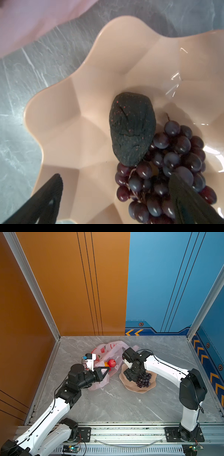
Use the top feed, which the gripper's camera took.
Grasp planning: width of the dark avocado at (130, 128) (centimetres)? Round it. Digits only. 5
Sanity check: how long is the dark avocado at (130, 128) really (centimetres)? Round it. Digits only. 8
